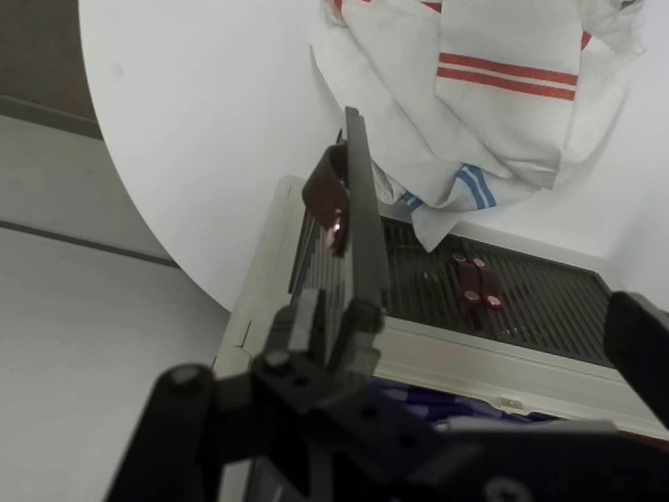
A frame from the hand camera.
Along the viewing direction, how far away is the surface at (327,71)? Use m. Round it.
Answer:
It's 0.56 m away.
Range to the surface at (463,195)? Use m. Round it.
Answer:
It's 0.57 m away.
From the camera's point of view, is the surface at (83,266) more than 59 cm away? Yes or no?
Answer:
Yes
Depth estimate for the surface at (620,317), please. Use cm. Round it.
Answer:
The camera is 15 cm from the surface at (620,317).
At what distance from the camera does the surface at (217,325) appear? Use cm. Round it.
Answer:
About 90 cm from the camera.
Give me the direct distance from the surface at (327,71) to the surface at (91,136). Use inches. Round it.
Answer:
About 41 in.
